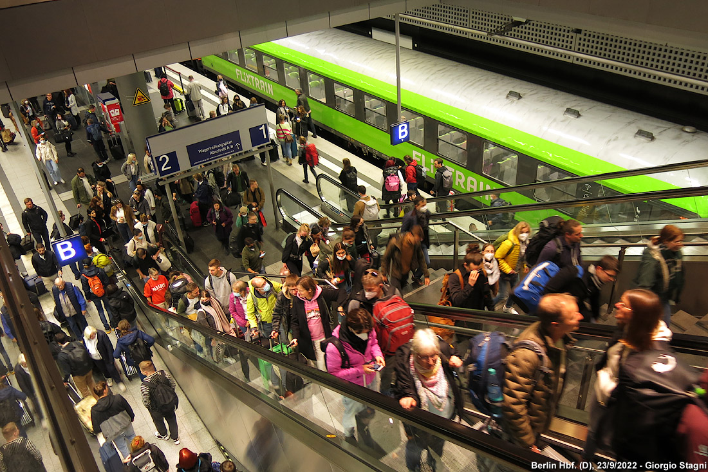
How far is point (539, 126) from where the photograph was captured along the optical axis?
11.1m

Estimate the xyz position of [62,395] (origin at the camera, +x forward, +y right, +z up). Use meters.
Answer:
(2.56, -1.34, -0.73)

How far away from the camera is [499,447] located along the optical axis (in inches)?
112

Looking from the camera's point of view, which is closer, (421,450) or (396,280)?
(421,450)

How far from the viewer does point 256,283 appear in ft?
22.0

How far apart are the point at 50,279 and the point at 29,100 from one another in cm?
1525

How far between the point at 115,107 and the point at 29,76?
8.76m

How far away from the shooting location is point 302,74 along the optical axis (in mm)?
17906

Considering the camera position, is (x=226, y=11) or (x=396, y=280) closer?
(x=396, y=280)

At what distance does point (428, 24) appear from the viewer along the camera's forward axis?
16.1m

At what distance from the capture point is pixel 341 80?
1595cm

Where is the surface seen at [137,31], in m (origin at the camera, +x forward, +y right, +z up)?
(8.81, -3.41, 3.21)

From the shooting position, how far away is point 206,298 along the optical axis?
7.46 metres

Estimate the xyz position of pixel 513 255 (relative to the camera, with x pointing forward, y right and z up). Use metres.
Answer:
(6.55, 1.87, -0.23)

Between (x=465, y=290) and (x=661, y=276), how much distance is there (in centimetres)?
174

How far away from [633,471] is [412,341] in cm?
138

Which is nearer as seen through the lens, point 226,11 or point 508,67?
point 226,11

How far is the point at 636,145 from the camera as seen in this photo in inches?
382

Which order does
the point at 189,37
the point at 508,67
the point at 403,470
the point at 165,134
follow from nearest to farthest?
the point at 403,470 < the point at 189,37 < the point at 165,134 < the point at 508,67

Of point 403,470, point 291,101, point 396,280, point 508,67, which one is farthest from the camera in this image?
point 291,101

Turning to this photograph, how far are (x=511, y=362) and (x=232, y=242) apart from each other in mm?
8546

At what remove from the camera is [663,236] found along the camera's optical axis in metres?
4.94

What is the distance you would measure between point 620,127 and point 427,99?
4716 millimetres
